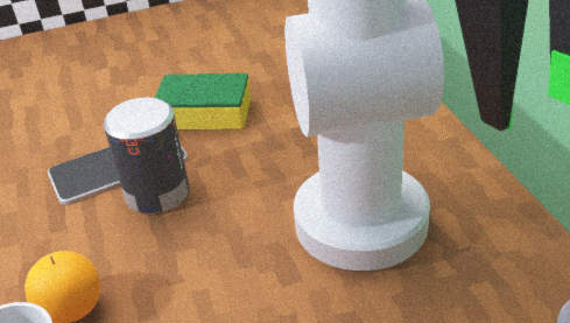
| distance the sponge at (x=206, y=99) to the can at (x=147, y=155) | 17.8 centimeters. |
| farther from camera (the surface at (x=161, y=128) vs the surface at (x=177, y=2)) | The surface at (x=177, y=2). |
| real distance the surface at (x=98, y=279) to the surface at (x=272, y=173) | 24.9 centimeters. |
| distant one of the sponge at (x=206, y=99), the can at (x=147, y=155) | The sponge. |
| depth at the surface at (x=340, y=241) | 66.4 centimeters. |
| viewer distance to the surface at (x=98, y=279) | 64.8 centimeters. |
